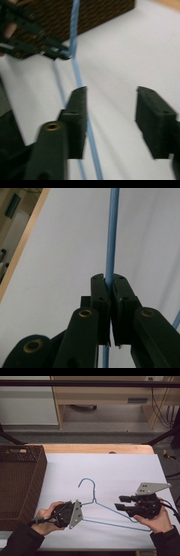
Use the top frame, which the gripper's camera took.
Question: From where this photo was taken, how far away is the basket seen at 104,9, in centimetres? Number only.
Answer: 43.5

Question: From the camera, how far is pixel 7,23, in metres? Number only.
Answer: 0.209

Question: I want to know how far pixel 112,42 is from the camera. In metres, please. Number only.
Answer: 0.407

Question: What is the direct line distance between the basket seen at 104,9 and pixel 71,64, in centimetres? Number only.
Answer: 18.7

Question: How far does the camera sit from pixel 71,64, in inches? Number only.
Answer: 14.9

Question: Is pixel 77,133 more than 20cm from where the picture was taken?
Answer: Nope

